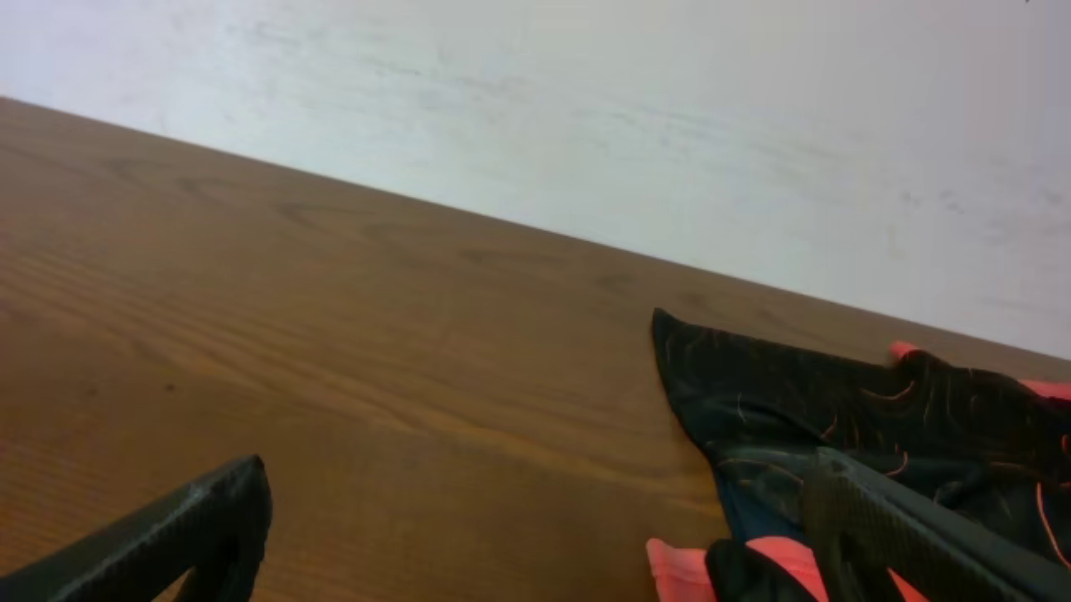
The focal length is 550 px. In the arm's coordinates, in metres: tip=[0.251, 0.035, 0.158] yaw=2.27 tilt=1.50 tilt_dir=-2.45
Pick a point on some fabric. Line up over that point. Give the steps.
Fabric: pixel (949, 427)
Where the gripper would land: below the image
Gap right in the image ≈ 0.325 m
Gap up in the image ≈ 0.230 m
Image right, in the arm's axes = (cos(yaw), sin(yaw)) = (cos(2.27), sin(2.27)) = (-0.644, 0.765)
Image up, in the arm's axes = (-sin(yaw), cos(yaw)) = (-0.765, -0.644)
Move = gap right × image right + gap up × image up = 0.325 × (-0.644, 0.765) + 0.230 × (-0.765, -0.644) = (-0.385, 0.101) m
New position = tip + move = (0.251, 0.035) + (-0.385, 0.101) = (-0.134, 0.136) m
Length of the move = √((-0.385)² + 0.101²) = 0.398 m
Lined up already (within 0.02 m)? 0.398 ≥ 0.02, so no
